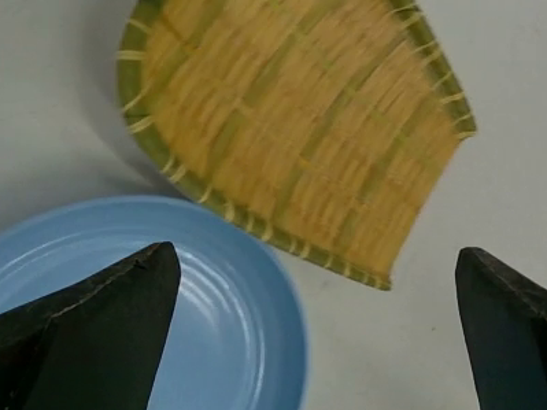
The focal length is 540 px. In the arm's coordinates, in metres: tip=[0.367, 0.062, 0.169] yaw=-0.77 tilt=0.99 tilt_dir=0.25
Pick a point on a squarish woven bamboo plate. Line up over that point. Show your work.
Squarish woven bamboo plate: pixel (296, 69)
Spot straight below the gripper: (153, 214)
Gap right in the image ≈ 0.083 m
Gap up in the image ≈ 0.072 m
Image right, in the arm's axes = (cos(yaw), sin(yaw)) = (cos(-0.77), sin(-0.77)) = (0.718, -0.696)
Image up, in the arm's axes = (-sin(yaw), cos(yaw)) = (0.696, 0.718)
Move = gap right × image right + gap up × image up = 0.083 × (0.718, -0.696) + 0.072 × (0.696, 0.718) = (0.110, -0.006) m
Target = tip + move = (0.367, 0.062) + (0.110, -0.006) = (0.477, 0.056) m
Length of the move = √(0.110² + (-0.006)²) = 0.110 m
Lined up before the move (within 0.02 m)? 0.110 ≥ 0.02, so no
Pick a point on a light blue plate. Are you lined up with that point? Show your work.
Light blue plate: pixel (195, 372)
Spot straight below the gripper: (153, 214)
Gap right in the image ≈ 0.028 m
Gap up in the image ≈ -0.090 m
Image right, in the arm's axes = (cos(yaw), sin(yaw)) = (cos(-0.77), sin(-0.77)) = (0.718, -0.696)
Image up, in the arm's axes = (-sin(yaw), cos(yaw)) = (0.696, 0.718)
Move = gap right × image right + gap up × image up = 0.028 × (0.718, -0.696) + (-0.090) × (0.696, 0.718) = (-0.043, -0.084) m
Target = tip + move = (0.367, 0.062) + (-0.043, -0.084) = (0.324, -0.022) m
Length of the move = √((-0.043)² + (-0.084)²) = 0.094 m
Lined up (within 0.02 m)? 0.094 ≥ 0.02, so no
